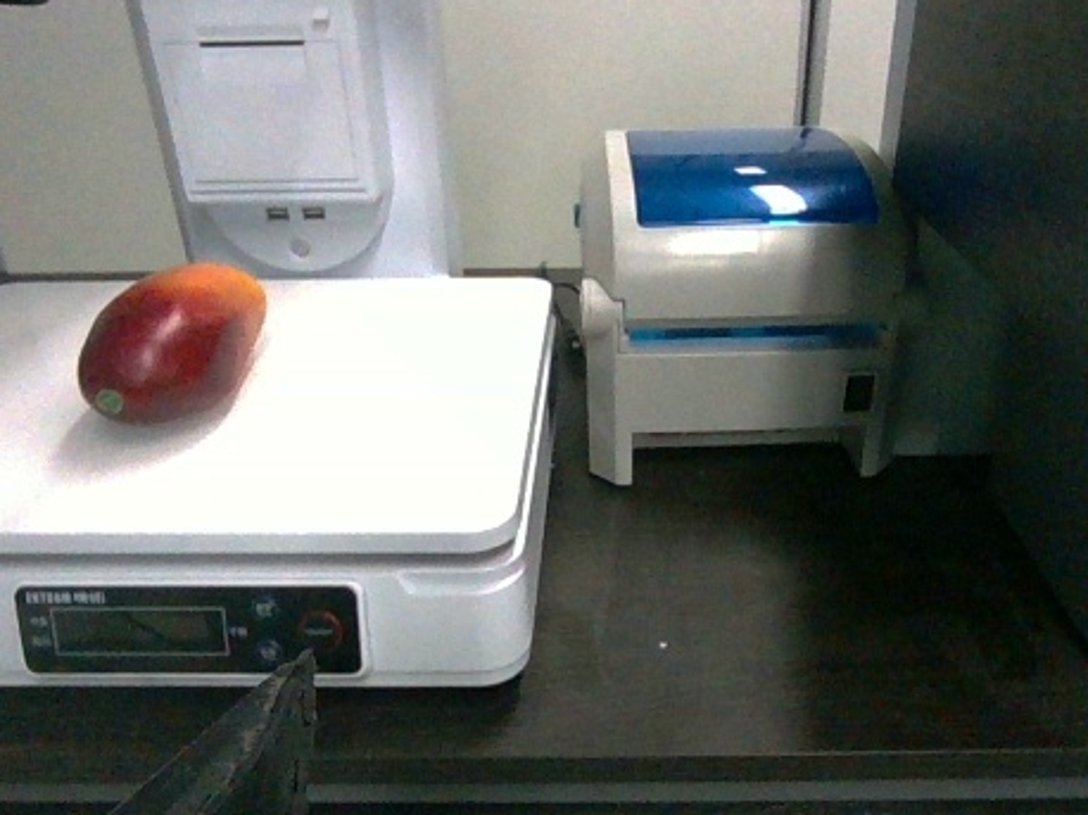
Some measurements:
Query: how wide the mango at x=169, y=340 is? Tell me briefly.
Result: It measures about 71 millimeters.
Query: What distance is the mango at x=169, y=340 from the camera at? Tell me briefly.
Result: Approximately 397 millimeters.
